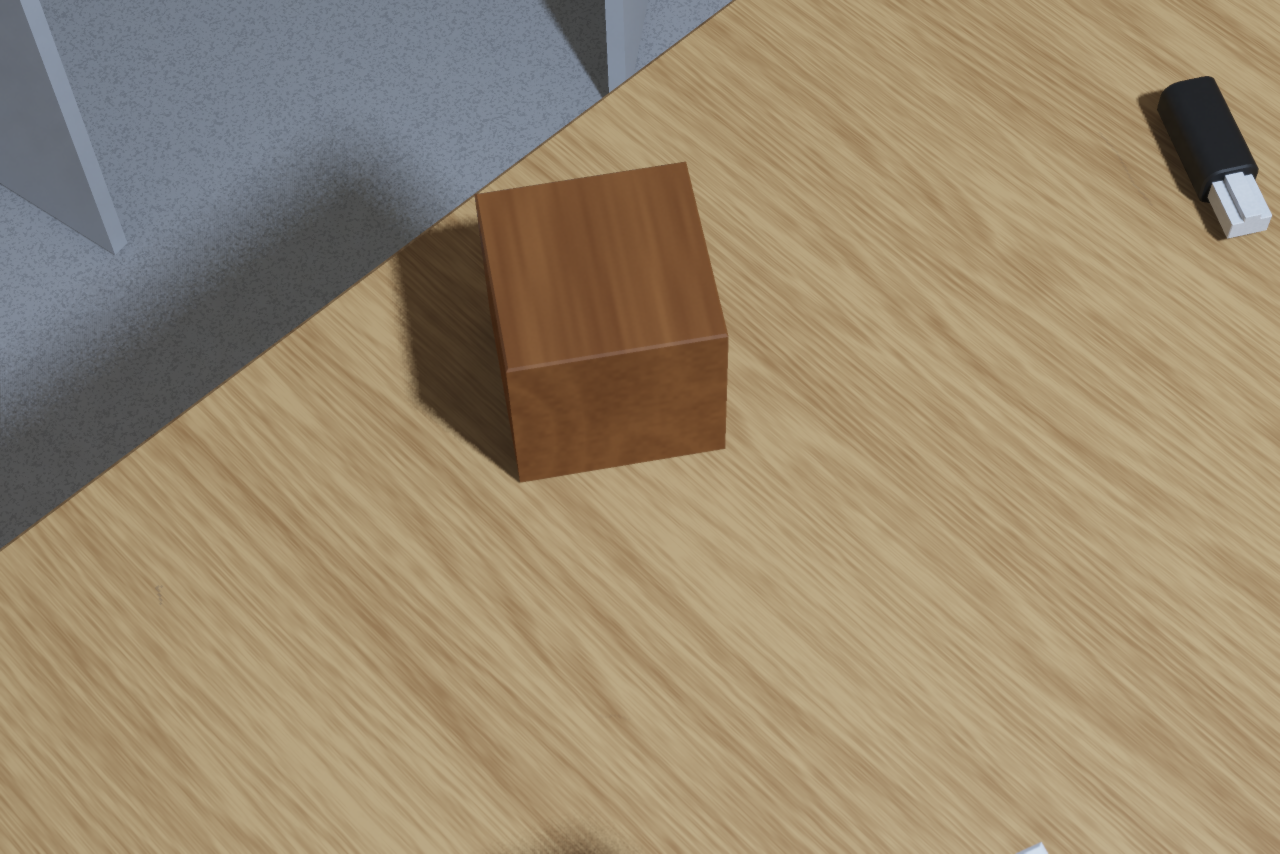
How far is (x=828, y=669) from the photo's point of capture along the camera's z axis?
552mm

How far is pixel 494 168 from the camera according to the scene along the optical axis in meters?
1.78

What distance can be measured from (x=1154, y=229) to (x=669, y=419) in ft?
0.51

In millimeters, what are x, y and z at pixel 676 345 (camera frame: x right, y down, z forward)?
(9, -20, 538)

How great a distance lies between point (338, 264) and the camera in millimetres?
1731

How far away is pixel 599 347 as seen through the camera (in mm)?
537

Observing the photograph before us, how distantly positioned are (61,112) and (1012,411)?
44.97 inches

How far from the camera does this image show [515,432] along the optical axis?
1.833ft

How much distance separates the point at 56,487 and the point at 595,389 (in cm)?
116.1

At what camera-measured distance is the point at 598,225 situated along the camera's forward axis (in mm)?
556

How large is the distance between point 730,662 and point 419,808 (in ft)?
0.28

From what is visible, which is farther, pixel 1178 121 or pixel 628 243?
pixel 1178 121

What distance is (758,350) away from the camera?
1.972ft

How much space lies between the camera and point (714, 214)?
625mm

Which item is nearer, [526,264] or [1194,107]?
[526,264]

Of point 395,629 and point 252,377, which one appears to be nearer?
point 395,629

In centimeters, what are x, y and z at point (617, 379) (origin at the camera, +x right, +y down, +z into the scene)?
(-0.6, -1.2, 54.6)

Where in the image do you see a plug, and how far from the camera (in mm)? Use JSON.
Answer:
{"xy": [1214, 154], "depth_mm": 614}
